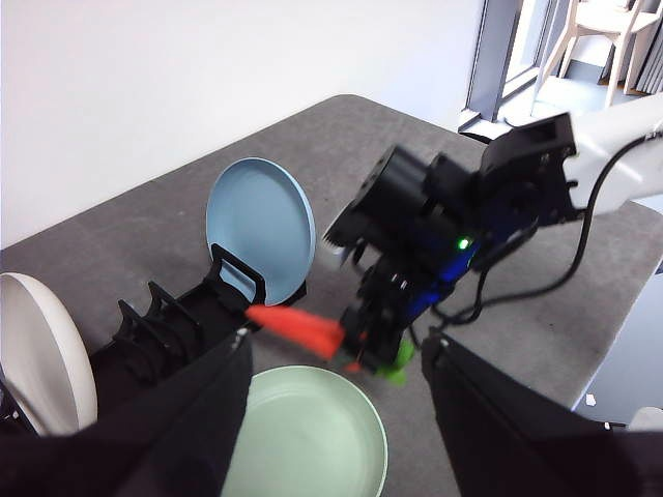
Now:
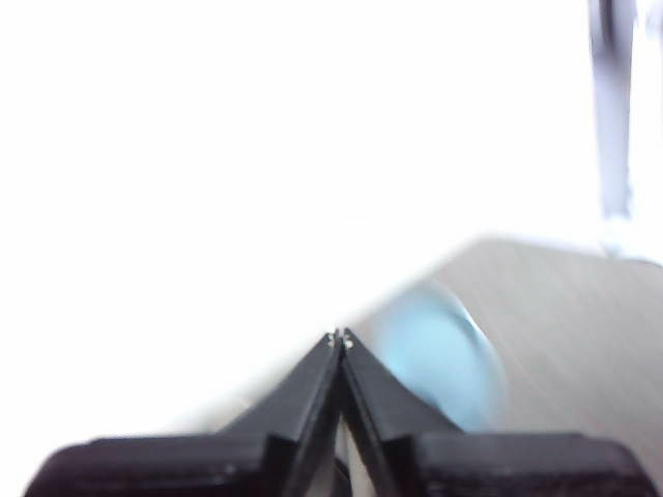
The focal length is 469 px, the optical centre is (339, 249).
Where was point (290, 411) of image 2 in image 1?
on the gripper
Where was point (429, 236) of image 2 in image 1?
[293, 95]
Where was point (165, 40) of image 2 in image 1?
out of view
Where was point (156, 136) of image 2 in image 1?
out of view
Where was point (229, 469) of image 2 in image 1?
on the gripper
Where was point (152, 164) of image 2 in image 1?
out of view
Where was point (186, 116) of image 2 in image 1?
out of view
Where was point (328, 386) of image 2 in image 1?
on the gripper
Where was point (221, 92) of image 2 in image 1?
out of view
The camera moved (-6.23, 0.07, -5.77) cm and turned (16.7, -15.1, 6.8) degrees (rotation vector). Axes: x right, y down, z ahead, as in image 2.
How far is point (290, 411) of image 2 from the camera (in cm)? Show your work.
Same point in image 1: it moves with the camera, so can't triangulate
Depth by eye ~ 8.6 cm
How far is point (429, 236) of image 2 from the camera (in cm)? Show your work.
Same point in image 1: (293, 95)
Lens distortion: small
With the camera's turn undone = (293, 95) rotated by (-16.7, 15.1, -6.8) degrees = (408, 236)
Parallax in x = 408 - 429 = -21 px
Pixels from centre = 408 - 339 = 69 px
Depth = (focal length * move right - pixels from centre * move ahead) / parallax = (469 * (-6.23) - 69 * (-5.77)) / (-21) = (-2921.87 - (-398.13)) / (-21) = -2523.74 / (-21) = 120.2 cm
